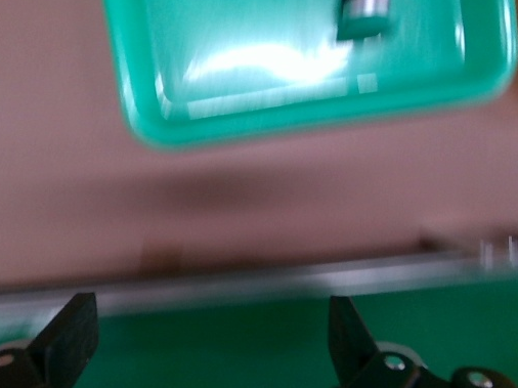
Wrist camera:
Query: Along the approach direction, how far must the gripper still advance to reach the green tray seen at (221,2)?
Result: 4.8 inches
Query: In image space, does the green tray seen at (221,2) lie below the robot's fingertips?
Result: no
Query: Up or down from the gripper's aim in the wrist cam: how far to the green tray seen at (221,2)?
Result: 6.1 inches up
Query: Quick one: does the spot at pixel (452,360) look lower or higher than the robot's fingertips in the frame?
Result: lower
